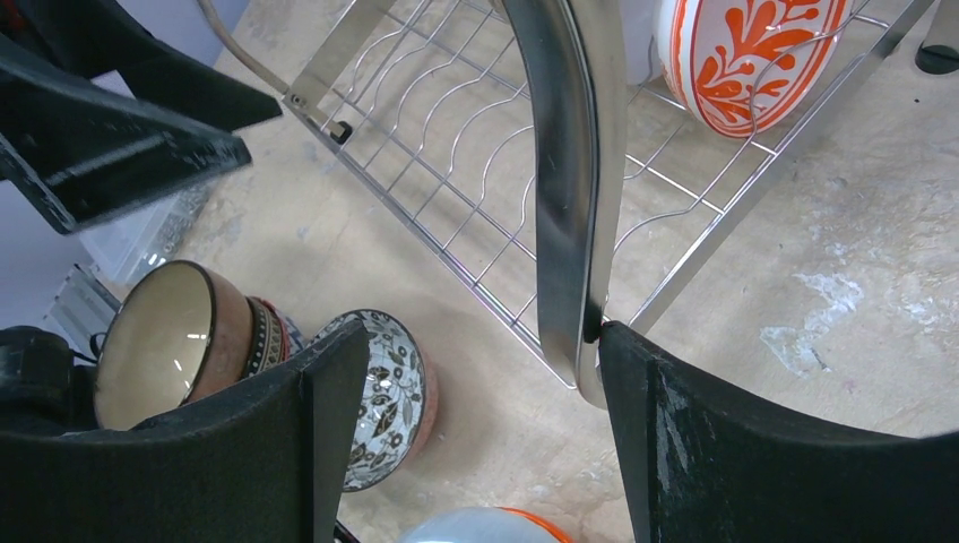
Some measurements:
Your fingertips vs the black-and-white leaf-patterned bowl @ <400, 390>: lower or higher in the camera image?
higher
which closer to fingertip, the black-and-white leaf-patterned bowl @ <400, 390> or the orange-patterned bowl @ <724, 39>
the black-and-white leaf-patterned bowl
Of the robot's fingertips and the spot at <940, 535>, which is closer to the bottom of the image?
the spot at <940, 535>
